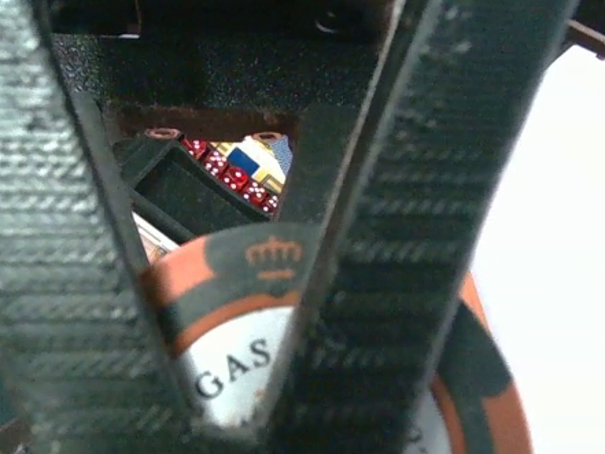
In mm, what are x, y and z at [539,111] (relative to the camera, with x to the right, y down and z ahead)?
(238, -116, 559)

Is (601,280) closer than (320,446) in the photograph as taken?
No

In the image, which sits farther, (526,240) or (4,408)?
(526,240)

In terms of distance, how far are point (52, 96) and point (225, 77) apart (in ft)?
0.184

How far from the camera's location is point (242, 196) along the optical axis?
1.307 ft

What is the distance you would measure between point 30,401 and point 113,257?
0.012 meters

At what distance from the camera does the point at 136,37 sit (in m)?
0.085

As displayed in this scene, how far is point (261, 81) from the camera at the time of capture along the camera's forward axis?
8.9 centimetres

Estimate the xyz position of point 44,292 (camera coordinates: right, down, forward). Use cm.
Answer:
(-1.8, 0.5, 3.7)

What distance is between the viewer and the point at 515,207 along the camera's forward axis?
551mm

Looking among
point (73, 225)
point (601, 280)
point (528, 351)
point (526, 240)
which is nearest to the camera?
point (73, 225)

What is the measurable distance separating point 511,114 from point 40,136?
32 mm

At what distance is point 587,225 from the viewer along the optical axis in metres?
0.485

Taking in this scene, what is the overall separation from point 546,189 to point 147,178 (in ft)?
1.241

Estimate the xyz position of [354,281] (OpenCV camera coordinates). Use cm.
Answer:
(0.4, 0.4, 3.8)

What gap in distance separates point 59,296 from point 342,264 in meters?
0.020

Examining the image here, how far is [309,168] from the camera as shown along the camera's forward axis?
78 mm

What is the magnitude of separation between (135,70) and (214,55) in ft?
0.043

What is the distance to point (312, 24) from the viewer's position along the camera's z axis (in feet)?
0.281

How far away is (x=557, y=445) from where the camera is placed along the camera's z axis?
1.497 ft

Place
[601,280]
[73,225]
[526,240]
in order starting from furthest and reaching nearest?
[526,240] > [601,280] > [73,225]

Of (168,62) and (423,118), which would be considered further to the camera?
(168,62)

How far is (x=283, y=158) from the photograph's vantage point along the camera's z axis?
16.98 inches
